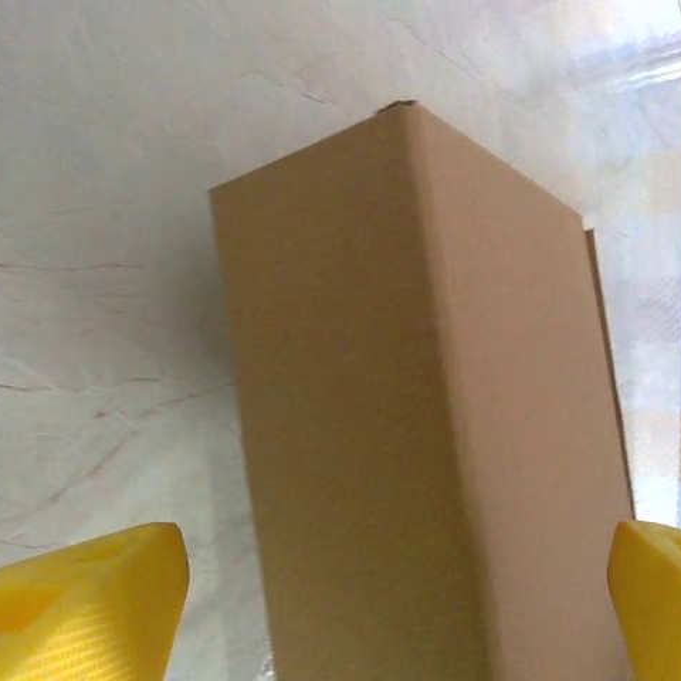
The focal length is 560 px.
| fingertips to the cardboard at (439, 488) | 0.013 m |
